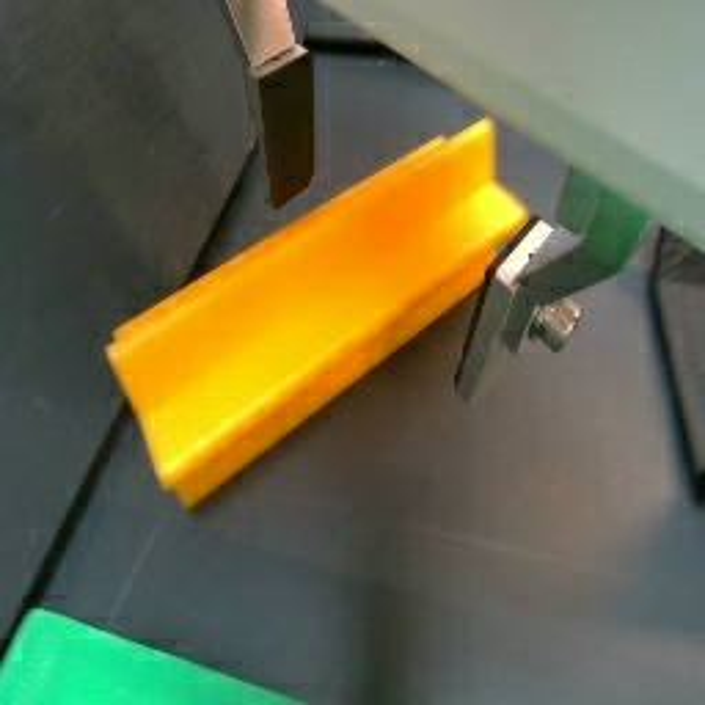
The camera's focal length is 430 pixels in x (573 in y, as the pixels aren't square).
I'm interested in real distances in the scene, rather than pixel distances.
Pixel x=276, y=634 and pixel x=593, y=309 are 6 inches apart.
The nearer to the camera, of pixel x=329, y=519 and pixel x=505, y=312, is pixel x=505, y=312.
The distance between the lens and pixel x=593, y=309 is 7 inches.
